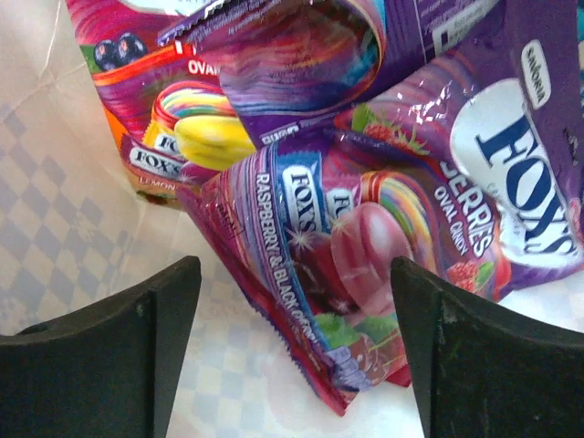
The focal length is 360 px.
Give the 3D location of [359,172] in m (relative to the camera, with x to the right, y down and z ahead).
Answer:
(0.022, -0.019, 0.132)

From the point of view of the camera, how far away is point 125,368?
0.281 ft

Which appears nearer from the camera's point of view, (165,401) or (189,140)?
(165,401)

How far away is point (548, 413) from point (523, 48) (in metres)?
0.111

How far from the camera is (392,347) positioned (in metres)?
0.160

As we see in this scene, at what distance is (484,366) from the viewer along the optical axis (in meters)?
0.075

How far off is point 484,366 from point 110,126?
0.590 ft

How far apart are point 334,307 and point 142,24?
5.48 inches

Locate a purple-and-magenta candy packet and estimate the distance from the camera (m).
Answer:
(356, 255), 0.139 m

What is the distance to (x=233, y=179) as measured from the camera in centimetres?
13.6

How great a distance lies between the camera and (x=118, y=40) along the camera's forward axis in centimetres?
14.8

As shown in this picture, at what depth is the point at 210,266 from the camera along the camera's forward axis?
0.724 ft

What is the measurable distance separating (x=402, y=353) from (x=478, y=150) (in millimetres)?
94

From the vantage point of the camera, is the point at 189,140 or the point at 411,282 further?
the point at 189,140

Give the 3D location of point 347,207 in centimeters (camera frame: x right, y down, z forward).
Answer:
(1.8, -0.6, 13.3)

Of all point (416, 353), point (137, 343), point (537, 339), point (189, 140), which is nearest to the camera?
point (537, 339)

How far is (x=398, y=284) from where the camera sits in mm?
138

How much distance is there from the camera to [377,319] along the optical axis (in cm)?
15.2
